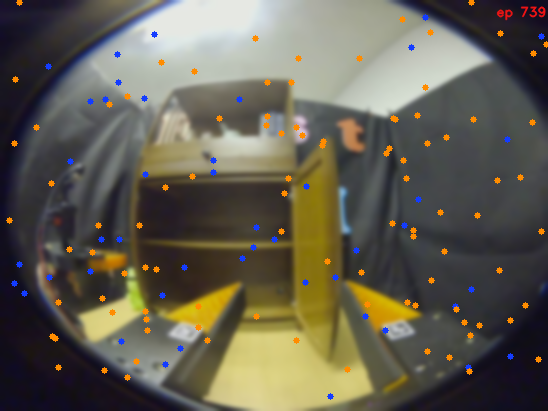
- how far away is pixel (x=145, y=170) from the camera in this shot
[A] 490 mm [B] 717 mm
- [A]
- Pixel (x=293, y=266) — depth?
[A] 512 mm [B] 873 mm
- [A]
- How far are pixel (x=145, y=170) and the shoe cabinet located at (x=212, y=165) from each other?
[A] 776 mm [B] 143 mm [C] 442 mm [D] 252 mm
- [D]
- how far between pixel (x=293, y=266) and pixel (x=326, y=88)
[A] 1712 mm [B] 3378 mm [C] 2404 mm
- [C]
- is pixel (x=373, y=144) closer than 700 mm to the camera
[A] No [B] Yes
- [A]
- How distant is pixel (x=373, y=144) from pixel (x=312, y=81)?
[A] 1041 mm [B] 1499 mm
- [B]
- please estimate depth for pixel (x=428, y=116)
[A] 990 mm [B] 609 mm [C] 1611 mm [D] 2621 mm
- [B]
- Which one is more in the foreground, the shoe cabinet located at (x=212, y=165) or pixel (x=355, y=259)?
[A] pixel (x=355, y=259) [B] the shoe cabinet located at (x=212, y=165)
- [B]
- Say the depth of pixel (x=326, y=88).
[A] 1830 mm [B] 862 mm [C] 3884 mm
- [A]
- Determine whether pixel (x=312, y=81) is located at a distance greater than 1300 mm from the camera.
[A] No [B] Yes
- [B]
